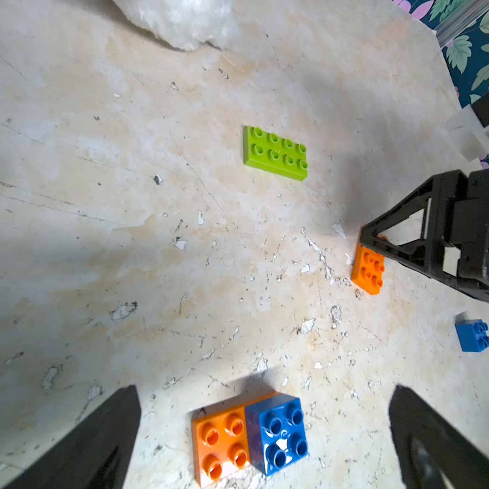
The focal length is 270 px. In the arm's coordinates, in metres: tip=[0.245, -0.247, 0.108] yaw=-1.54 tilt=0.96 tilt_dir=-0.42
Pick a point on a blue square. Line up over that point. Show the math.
Blue square: at (279, 430)
Where the gripper would land: (188, 381)
Offset right in the picture ≈ 0.048 m
Offset up in the picture ≈ -0.025 m
Picture right, in the arm's axes = (cos(yaw), sin(yaw)) = (cos(-1.54), sin(-1.54)) = (0.031, -1.000)
Picture up, in the arm's axes = (-sin(yaw), cos(yaw)) = (1.000, 0.031)
Move = offset right * picture right + offset up * picture up = 0.048 * (0.031, -1.000) + (-0.025) * (1.000, 0.031) = (-0.024, -0.049) m
New position = tip + move = (0.245, -0.247) + (-0.024, -0.049) = (0.221, -0.296) m
Distance to move = sqrt((-0.024)^2 + (-0.049)^2) = 0.055 m
Lined up already (within 0.02 m)? 0.055 >= 0.02, so no
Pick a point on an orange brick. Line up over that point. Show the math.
Orange brick: at (220, 439)
Where the gripper would land: (188, 381)
Offset right in the picture ≈ 0.020 m
Offset up in the picture ≈ -0.031 m
Picture right, in the arm's axes = (cos(yaw), sin(yaw)) = (cos(-1.54), sin(-1.54)) = (0.031, -1.000)
Picture up, in the arm's axes = (-sin(yaw), cos(yaw)) = (1.000, 0.031)
Move = offset right * picture right + offset up * picture up = 0.020 * (0.031, -1.000) + (-0.031) * (1.000, 0.031) = (-0.030, -0.021) m
New position = tip + move = (0.245, -0.247) + (-0.030, -0.021) = (0.215, -0.268) m
Distance to move = sqrt((-0.030)^2 + (-0.021)^2) = 0.037 m
Lined up already (within 0.02 m)? 0.037 >= 0.02, so no
